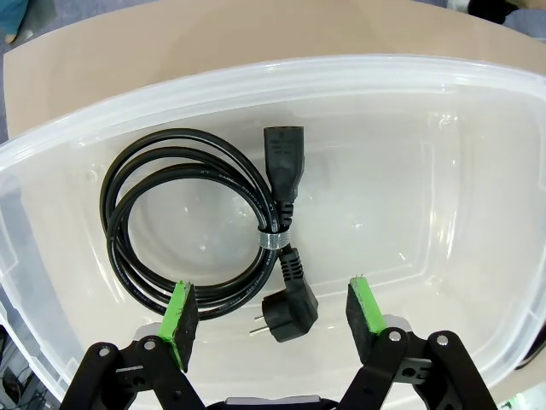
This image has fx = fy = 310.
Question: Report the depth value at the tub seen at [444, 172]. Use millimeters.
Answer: Its depth is about 211 mm.

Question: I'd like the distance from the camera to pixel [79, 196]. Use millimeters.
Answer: Somewhere near 196 mm.

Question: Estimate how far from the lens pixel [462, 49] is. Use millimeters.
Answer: Pixel [462, 49] sits about 182 mm away.

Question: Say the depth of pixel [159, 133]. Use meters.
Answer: Estimated at 0.17 m.

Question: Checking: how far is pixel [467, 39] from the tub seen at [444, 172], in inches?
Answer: It comes to 4 in.

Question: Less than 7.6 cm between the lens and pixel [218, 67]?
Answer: No

